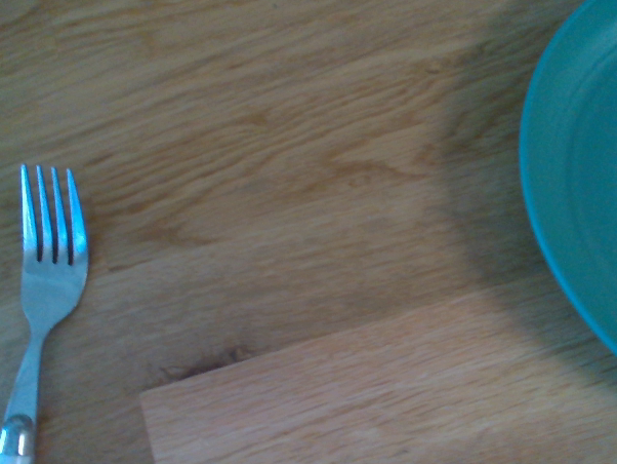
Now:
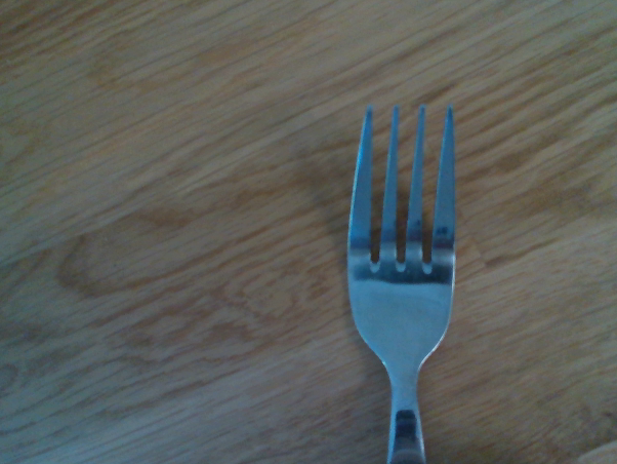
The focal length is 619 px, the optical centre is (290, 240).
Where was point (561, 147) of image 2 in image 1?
[168, 201]
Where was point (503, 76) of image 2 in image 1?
[143, 152]
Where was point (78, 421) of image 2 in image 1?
out of view
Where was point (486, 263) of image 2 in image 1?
[109, 269]
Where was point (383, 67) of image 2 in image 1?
[71, 139]
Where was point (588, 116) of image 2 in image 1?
[189, 183]
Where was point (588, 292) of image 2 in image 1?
[166, 292]
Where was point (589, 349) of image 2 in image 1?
[159, 327]
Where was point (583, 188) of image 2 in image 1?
[177, 228]
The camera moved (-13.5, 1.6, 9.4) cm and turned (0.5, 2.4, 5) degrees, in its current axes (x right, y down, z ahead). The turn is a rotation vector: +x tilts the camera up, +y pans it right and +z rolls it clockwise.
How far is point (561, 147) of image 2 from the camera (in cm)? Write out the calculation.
Same point in image 1: (168, 201)
Lens distortion: small
Corrected for the turn = (168, 201) rotated by (-0.5, -2.4, -5) degrees = (138, 218)
Disparity in x = 138 - 561 = -423 px
Pixels from centre = 138 - 290 = -152 px
Depth = (focal length * move right - pixels from centre * move ahead) / disparity = (619 * (-13.5) - (-152) * 9.4) / (-423) = (-8356.5 - (-1428.8)) / (-423) = -6927.7 / (-423) = 16.4 cm
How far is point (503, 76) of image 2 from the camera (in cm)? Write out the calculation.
Same point in image 1: (143, 152)
Lens distortion: small
Corrected for the turn = (143, 152) rotated by (-0.5, -2.4, -5) degrees = (109, 171)
Disparity in x = 109 - 503 = -394 px
Pixels from centre = 109 - 290 = -181 px
Depth = (focal length * move right - pixels from centre * move ahead) / disparity = (619 * (-13.5) - (-181) * 9.4) / (-394) = (-8356.5 - (-1701.4)) / (-394) = -6655.1 / (-394) = 16.9 cm
